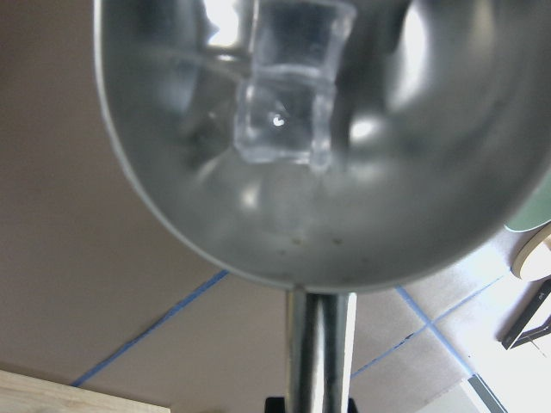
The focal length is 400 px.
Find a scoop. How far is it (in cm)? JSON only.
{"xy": [341, 188], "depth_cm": 16.1}
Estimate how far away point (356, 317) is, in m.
0.563
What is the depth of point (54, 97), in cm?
24.6
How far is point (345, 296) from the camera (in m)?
0.104
